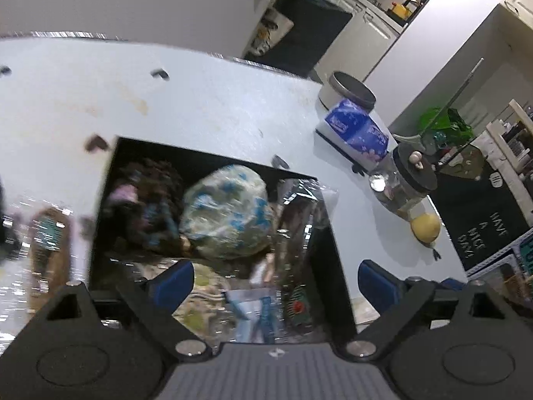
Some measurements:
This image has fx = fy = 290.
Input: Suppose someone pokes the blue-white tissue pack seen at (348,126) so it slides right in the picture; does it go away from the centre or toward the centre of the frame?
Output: away from the centre
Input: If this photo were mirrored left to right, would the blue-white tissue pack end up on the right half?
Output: no
